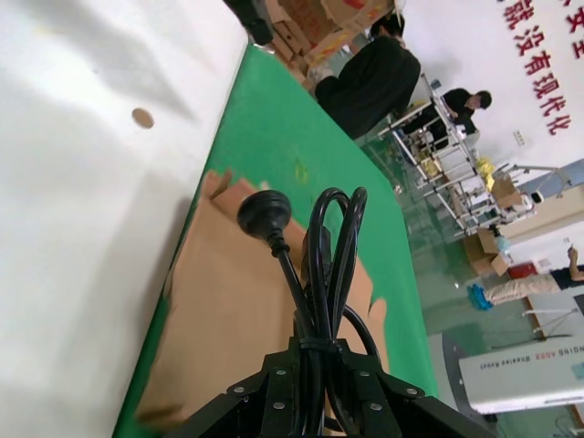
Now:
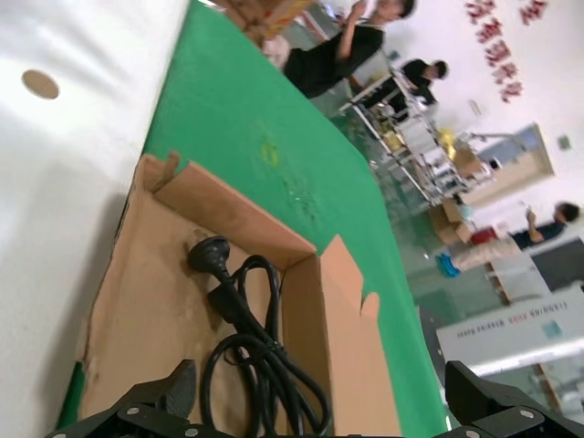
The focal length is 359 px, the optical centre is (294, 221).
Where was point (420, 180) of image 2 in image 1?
[456, 208]
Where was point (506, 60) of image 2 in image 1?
[555, 93]
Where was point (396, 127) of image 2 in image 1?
[434, 154]
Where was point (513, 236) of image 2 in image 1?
[552, 273]
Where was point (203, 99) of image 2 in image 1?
[252, 127]
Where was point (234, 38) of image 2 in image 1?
[281, 76]
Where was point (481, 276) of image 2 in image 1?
[516, 313]
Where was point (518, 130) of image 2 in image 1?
[565, 164]
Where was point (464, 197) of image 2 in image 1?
[502, 229]
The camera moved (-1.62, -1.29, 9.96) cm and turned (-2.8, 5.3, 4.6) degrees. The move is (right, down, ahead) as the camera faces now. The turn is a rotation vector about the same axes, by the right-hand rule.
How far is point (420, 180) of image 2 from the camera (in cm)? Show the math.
In image 1: (456, 208)
Lens distortion: small
Without the rotation = (456, 208) rotated by (2.8, -5.3, -4.6) degrees = (416, 180)
Shift in x = 416 - 420 = -4 px, too small to triangulate
Depth ≈ 538.4 cm
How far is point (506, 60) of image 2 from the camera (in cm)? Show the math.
In image 1: (555, 93)
Lens distortion: small
Without the rotation = (555, 93) rotated by (2.8, -5.3, -4.6) degrees = (501, 62)
Shift in x = 501 - 506 = -5 px, too small to triangulate
Depth ≈ 502.0 cm
